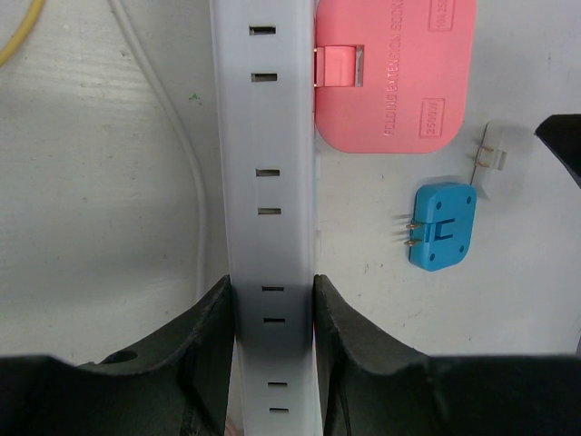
Need depth of the point at (271, 251) from the camera. (in centimetres)
12.0cm.

Tell me the distance between the camera and the point at (369, 328). (in centimetres)
9.0cm.

In this picture, how far from the camera is the point at (508, 422), in centimetres?
3.0cm.

distance the point at (357, 80) and the point at (369, 328)
(in centimetres)
8.9cm.

Find the distance between the point at (222, 400) and the camera. (in centimetres)
11.1cm.

Can you tell me which is farther away, the point at (142, 194) or the point at (357, 80)?
The point at (142, 194).

Need depth of the point at (82, 56) from the camera. (in centimetres)
13.8cm.

